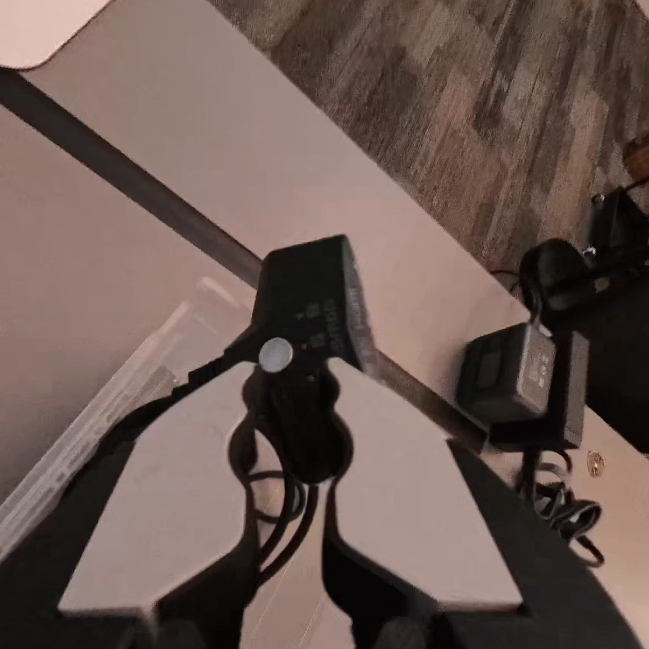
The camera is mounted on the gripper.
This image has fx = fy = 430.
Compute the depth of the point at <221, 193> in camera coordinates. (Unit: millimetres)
Roughly 325 millimeters.
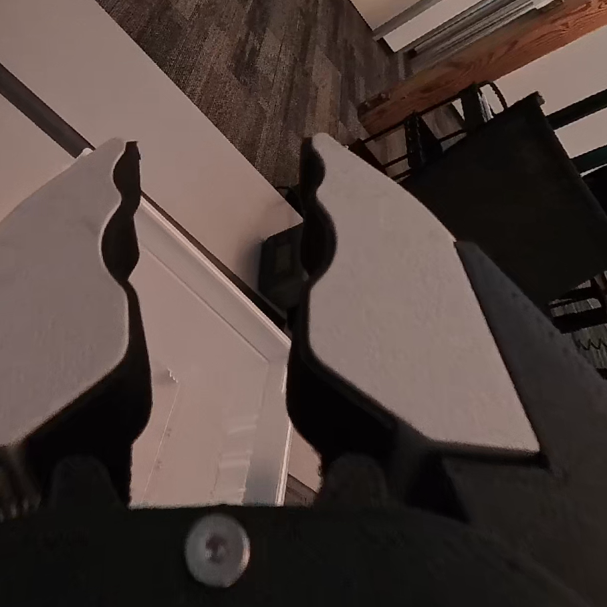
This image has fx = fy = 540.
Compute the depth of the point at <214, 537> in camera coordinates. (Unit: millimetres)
Roughly 58 millimeters.
